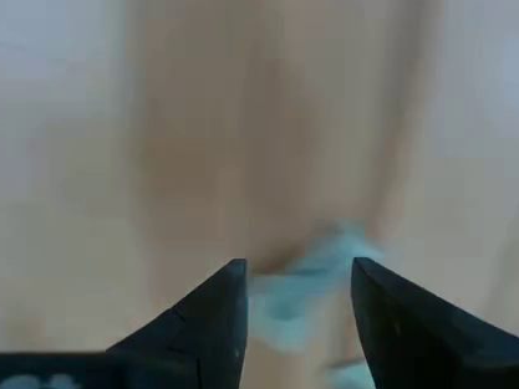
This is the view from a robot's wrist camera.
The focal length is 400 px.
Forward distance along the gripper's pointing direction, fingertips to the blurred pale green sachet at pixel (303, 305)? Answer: 56 millimeters
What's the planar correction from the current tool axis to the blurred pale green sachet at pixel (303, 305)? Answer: right 5 millimeters, then down 47 millimeters
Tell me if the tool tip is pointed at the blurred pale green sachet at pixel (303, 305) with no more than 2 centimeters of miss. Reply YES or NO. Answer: NO
